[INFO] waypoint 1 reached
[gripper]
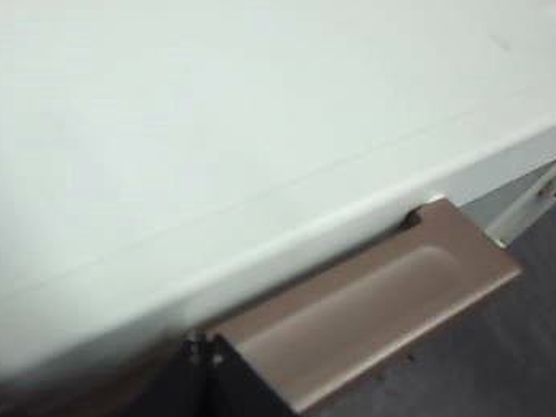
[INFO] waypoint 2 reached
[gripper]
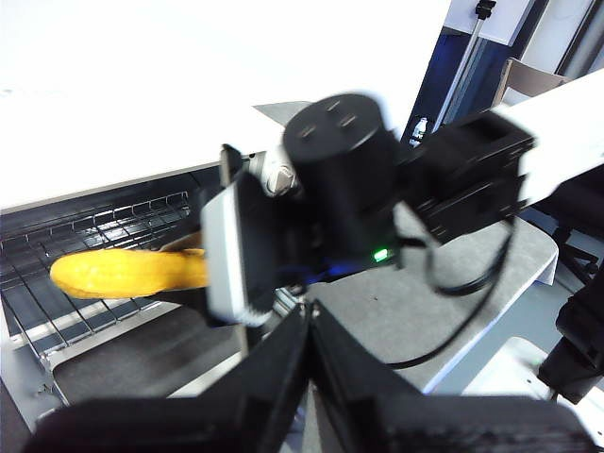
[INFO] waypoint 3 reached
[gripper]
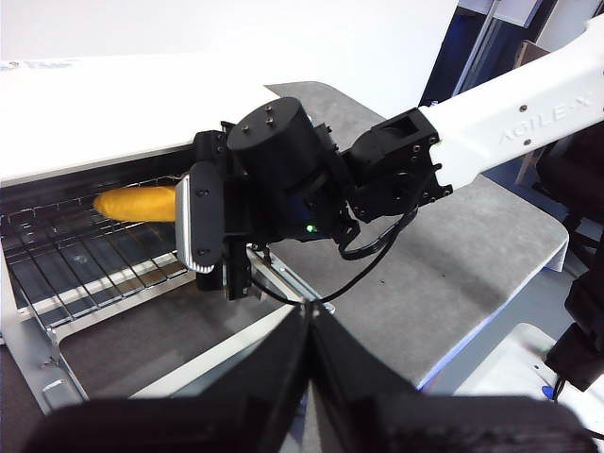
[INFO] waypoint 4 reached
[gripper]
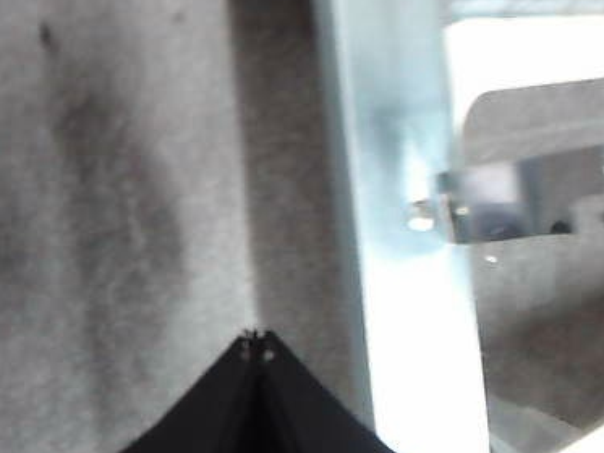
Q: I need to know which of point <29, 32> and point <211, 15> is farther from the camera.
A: Point <211, 15>.
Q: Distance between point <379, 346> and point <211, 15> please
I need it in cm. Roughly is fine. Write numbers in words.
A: Eight centimetres.
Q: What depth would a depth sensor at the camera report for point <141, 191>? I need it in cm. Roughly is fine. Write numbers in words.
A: Fifteen centimetres.
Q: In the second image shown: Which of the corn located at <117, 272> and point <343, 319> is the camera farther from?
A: Point <343, 319>.
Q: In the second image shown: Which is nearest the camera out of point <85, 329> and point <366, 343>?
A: Point <85, 329>.
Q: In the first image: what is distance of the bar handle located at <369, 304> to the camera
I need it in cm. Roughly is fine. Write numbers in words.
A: Sixteen centimetres.
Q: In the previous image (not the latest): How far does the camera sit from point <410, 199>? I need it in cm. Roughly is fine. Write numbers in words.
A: Thirty-two centimetres.
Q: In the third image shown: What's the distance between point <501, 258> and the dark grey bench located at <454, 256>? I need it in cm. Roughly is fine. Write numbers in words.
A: Ten centimetres.
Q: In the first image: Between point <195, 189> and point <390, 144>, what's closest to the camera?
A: Point <195, 189>.
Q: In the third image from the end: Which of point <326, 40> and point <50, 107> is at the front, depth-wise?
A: Point <50, 107>.
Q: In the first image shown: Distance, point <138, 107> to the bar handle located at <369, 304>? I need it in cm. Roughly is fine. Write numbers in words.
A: Seven centimetres.
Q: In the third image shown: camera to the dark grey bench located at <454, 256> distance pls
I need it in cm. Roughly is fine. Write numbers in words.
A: Seventy-one centimetres.
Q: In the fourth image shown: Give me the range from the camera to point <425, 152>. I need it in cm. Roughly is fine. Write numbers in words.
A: Fifteen centimetres.
